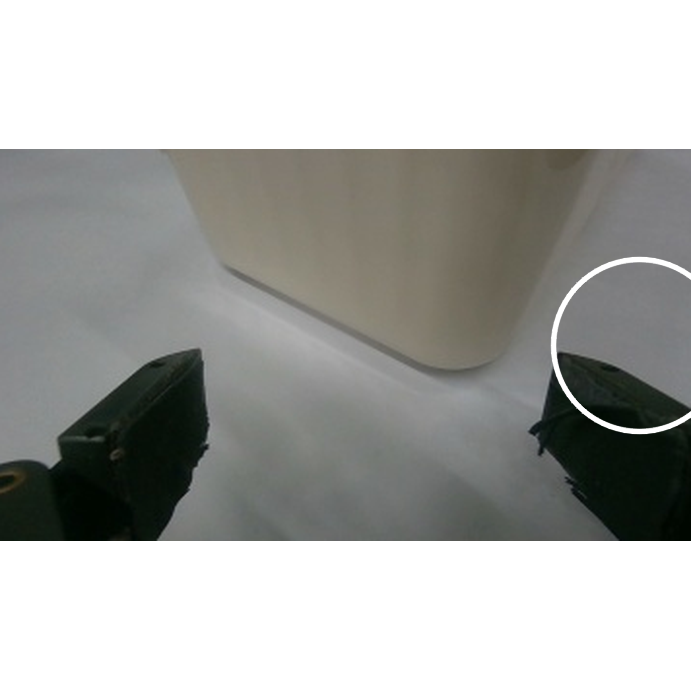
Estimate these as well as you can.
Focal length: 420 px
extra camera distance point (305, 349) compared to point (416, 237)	6 centimetres
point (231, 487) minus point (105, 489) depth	6 centimetres
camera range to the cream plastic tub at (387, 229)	10 centimetres
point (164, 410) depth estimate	7 centimetres
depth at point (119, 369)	15 centimetres
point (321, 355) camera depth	15 centimetres
